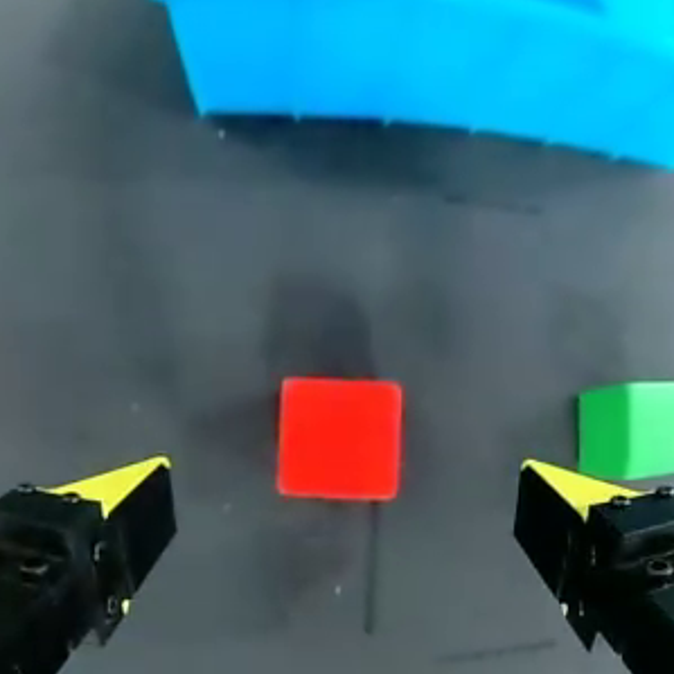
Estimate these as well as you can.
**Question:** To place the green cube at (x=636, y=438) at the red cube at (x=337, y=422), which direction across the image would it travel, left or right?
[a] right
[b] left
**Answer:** b

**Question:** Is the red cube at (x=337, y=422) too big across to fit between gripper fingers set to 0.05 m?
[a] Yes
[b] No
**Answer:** b

